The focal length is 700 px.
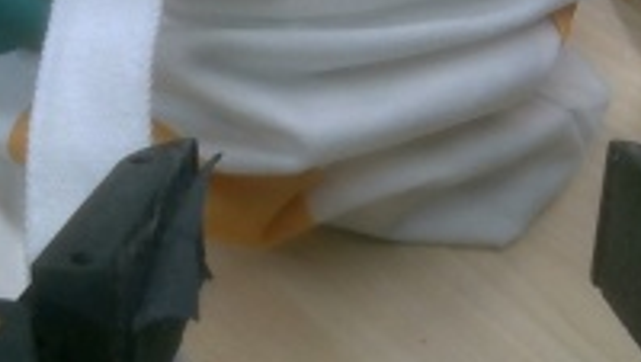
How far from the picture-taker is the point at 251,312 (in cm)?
21.2

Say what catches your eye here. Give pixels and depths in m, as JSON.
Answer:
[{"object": "bag", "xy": [379, 75], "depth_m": 0.166}]

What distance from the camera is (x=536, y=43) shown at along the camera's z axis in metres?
0.178

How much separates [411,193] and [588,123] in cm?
6.0

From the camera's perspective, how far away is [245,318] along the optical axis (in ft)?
0.691

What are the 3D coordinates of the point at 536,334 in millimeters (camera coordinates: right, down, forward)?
(63, 45, 205)

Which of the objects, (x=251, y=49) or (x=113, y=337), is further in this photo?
(x=251, y=49)

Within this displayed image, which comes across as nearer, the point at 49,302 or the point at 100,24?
the point at 49,302

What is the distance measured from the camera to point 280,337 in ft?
0.679

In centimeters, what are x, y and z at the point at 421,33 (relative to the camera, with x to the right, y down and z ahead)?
(2.4, -3.5, 16.3)

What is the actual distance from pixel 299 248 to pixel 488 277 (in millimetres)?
59

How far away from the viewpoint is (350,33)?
159 millimetres

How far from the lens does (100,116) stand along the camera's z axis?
11.3cm

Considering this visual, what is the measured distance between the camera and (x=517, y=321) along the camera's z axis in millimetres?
208

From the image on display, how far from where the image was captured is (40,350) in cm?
6.9

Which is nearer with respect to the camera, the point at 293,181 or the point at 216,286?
the point at 293,181

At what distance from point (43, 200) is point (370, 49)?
81 millimetres

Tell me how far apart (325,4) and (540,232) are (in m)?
0.113
